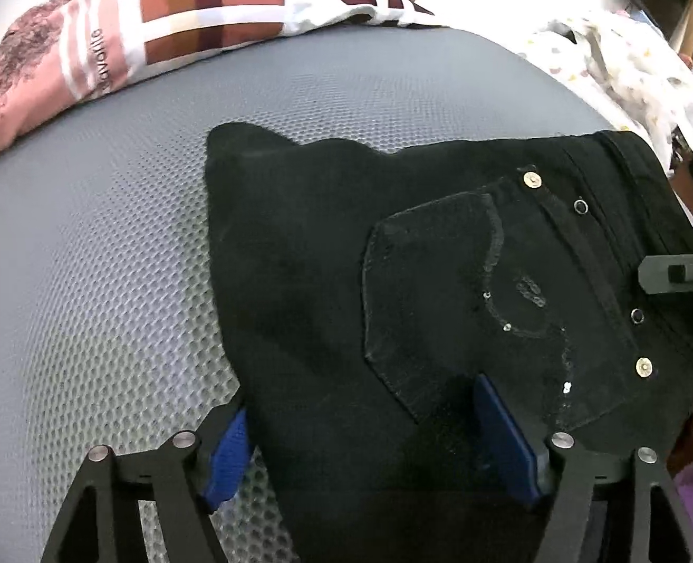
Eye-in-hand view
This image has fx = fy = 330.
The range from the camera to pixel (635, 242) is 0.123 metres.
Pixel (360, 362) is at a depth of 0.112 metres.
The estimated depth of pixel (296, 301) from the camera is 0.122 metres.
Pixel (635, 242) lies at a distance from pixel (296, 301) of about 0.178 metres.
